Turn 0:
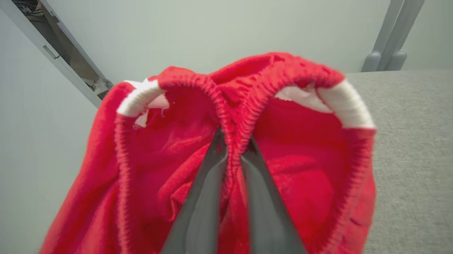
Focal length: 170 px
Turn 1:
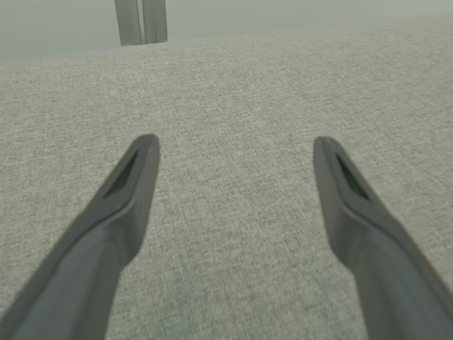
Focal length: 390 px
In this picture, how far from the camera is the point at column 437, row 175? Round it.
18 cm

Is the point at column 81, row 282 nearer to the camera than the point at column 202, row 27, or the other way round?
the point at column 81, row 282

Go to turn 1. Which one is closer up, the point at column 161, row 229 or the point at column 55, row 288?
the point at column 55, row 288

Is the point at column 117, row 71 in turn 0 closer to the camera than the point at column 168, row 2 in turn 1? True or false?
false

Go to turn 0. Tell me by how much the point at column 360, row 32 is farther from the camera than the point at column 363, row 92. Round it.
22 cm

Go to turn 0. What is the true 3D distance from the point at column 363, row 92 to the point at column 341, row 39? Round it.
33 cm

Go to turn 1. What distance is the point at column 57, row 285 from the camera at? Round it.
6 cm

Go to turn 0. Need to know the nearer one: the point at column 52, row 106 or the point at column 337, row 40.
the point at column 52, row 106

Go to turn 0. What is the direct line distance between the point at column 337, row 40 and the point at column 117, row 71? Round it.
83 cm

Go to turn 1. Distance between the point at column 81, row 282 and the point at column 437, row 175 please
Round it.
17 cm

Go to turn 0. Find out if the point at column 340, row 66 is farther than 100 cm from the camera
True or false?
false

